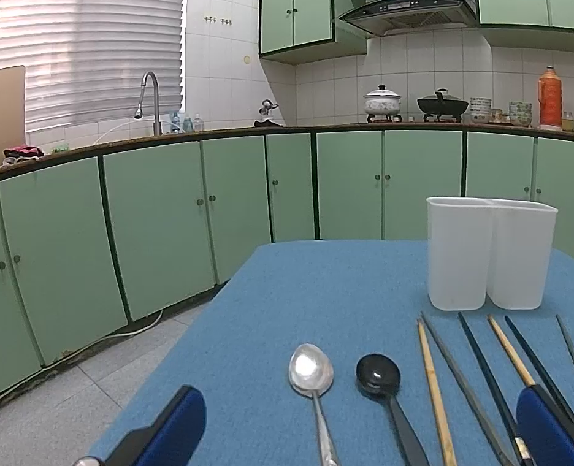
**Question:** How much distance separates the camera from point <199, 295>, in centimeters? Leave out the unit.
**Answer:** 181.2

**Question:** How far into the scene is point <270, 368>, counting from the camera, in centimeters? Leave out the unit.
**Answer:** 32.8

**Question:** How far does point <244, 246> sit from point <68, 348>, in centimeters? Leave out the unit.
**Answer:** 103.4

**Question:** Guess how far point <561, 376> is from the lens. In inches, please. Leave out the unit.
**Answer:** 9.8

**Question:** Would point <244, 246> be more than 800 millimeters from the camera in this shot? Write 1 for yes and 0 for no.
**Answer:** 1

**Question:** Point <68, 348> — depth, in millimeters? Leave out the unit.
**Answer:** 1268

